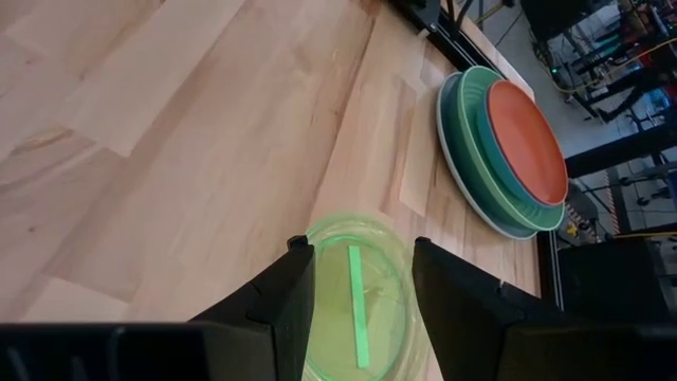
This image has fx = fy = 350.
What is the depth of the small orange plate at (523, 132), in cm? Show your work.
Physical span ≈ 19.0 cm
Edges: (497, 82), (558, 203)
Span in the image = √((558 - 497)² + (203 - 82)²) = 136 px
Depth = focal length × physical span / span in the image = 350 × 19.0 / 136 = 48.9 cm
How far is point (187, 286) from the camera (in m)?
0.217
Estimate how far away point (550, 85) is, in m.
3.732
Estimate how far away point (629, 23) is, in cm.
381.5
